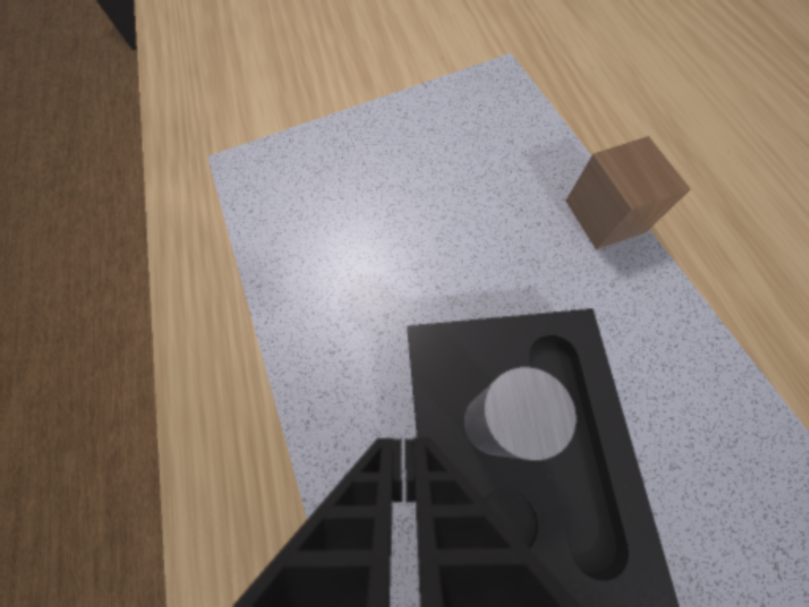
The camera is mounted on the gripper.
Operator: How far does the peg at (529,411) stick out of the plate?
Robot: 7 cm
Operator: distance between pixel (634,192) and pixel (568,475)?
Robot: 17 cm
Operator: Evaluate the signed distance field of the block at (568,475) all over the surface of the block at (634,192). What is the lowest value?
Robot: 6 cm
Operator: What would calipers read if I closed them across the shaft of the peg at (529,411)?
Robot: 3 cm
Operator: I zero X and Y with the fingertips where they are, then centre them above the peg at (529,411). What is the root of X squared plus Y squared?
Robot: 4 cm
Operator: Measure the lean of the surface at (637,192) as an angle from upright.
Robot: 90 degrees
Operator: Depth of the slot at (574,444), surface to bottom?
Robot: 1 cm
